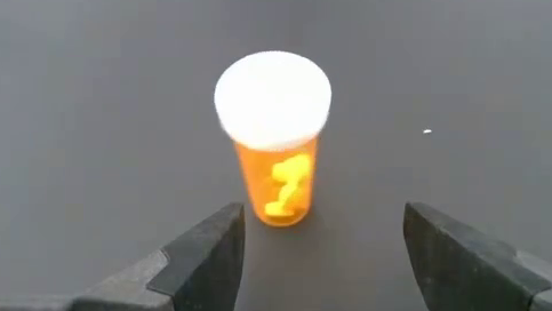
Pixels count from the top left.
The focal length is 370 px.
> Not the pixel distance, the real one: how far is the spot at x=158, y=114 from the spot at x=242, y=102?
91 millimetres
> How far does the spot at x=506, y=167 lie from the point of view of this shot?
150 millimetres
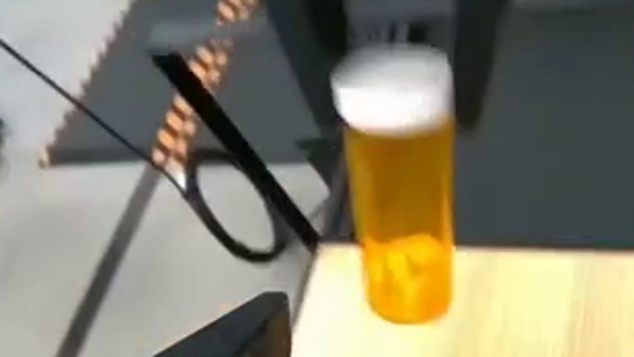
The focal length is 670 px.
> Not the pixel distance, the real one: how far is the spot at x=224, y=7 from the spot at x=120, y=216?
785 millimetres
> How far does the spot at x=358, y=103 lie from the point of view of this shot?
139 millimetres
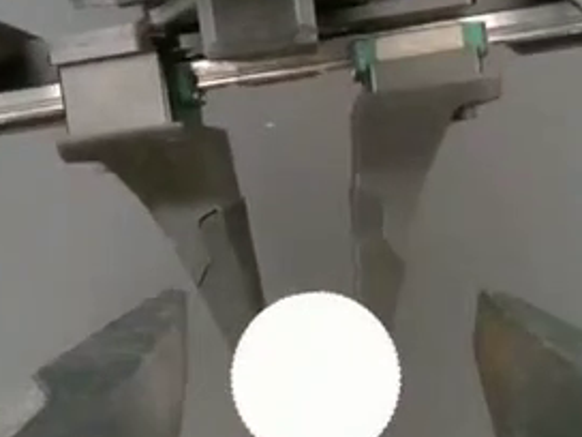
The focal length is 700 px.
> Not the pixel distance, the real one: how far is the spot at x=97, y=307 from the spot at x=371, y=360?
172 millimetres
> How far does the spot at x=371, y=360 lie from the point of view of this shot?
112 millimetres
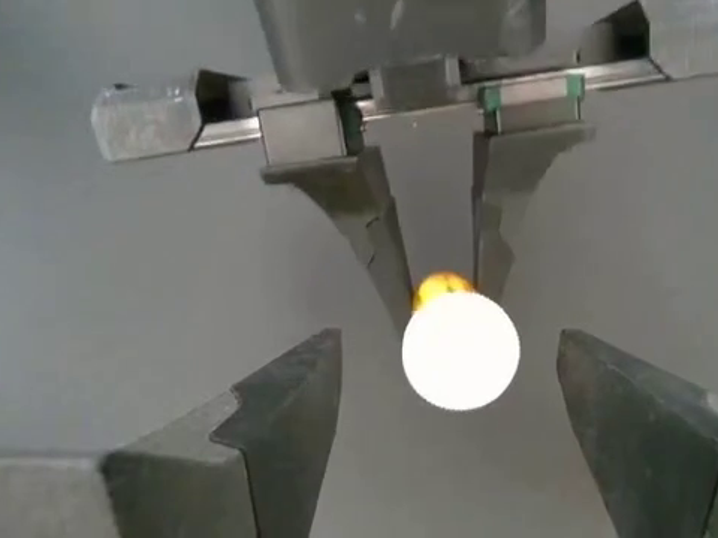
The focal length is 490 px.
> Not the pixel distance, the real one: how far is the spot at x=684, y=226 from the spot at x=36, y=335?
341 millimetres
> How far does the spot at x=633, y=214 lie from the point of view of this shot?
239 millimetres
